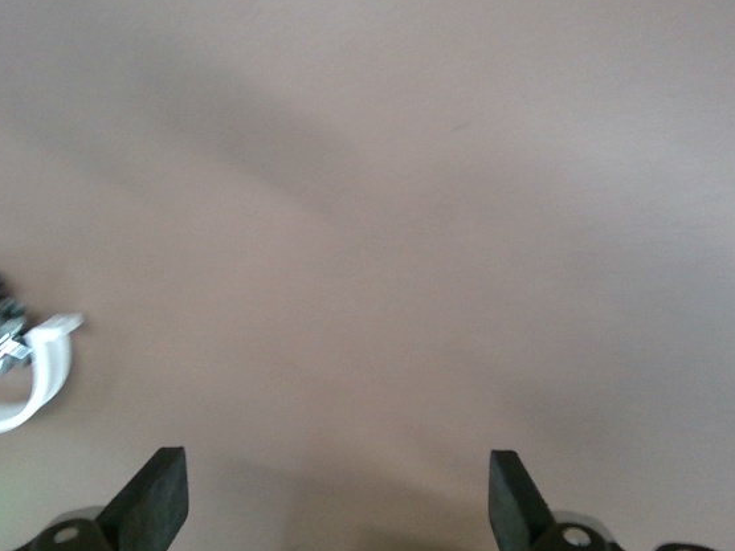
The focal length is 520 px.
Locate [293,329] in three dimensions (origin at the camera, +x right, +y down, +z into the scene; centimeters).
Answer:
(-5.3, 3.8, 36.4)

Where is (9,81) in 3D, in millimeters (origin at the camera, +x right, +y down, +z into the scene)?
(-223, -121, 320)

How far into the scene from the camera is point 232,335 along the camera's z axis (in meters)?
0.372

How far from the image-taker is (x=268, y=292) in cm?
35.5

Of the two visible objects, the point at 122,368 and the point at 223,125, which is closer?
the point at 223,125

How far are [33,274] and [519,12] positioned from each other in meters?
0.367

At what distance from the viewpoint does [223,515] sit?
0.443m

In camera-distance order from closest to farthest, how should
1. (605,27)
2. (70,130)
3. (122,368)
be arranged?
1. (605,27)
2. (70,130)
3. (122,368)

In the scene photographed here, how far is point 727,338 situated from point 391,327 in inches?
8.63

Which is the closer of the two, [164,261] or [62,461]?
[164,261]

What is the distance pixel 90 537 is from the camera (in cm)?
10.3

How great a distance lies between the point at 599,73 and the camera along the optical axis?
28.0 centimetres

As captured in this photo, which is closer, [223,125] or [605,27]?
[605,27]

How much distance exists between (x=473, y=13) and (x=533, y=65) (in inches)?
1.69

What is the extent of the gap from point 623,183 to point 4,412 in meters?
0.493

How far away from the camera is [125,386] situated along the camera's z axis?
0.401 m

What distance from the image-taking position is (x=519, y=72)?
28.5 cm

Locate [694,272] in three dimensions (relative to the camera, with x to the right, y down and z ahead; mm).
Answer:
(203, -2, 315)

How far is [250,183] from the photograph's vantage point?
0.327m

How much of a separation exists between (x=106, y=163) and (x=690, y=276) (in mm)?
378

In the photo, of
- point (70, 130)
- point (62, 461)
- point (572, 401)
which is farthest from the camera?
point (62, 461)

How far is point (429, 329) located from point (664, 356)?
6.19 inches

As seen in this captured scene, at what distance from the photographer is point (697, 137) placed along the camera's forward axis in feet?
0.939
